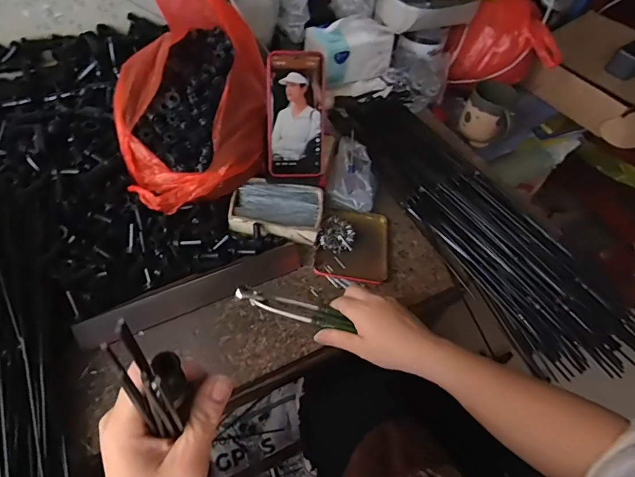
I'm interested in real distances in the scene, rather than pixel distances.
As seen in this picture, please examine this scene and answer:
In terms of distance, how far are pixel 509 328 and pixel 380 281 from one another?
0.573ft

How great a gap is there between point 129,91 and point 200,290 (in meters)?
0.289

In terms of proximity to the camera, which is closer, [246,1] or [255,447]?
[246,1]

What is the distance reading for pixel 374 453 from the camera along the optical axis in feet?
2.016

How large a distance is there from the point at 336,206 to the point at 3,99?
0.536 meters

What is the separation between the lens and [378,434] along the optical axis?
0.637m

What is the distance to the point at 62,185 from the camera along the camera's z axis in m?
0.525

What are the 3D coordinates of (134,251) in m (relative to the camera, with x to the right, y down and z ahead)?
(-0.238, 0.017, 0.534)

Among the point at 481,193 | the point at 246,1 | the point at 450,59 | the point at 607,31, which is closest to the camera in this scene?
the point at 481,193

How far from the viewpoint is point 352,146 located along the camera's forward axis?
0.677 metres

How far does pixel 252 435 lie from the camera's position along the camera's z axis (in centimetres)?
119.0

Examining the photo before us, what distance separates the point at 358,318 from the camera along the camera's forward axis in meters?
0.453

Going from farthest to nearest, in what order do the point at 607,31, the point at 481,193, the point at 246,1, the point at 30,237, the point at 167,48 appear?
the point at 607,31 → the point at 246,1 → the point at 481,193 → the point at 167,48 → the point at 30,237

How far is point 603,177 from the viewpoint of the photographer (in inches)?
63.22

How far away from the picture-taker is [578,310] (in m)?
0.554

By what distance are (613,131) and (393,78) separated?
0.486m

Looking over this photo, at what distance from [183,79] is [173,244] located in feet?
0.753

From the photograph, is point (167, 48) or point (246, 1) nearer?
point (167, 48)

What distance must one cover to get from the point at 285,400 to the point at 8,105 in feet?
3.306

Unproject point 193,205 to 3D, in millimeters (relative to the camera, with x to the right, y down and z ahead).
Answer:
(-171, -45, 569)

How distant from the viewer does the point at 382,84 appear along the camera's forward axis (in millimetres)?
850

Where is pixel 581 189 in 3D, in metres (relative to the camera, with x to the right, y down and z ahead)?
(0.982, -0.182, 1.652)

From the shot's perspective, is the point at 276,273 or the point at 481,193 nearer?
the point at 276,273
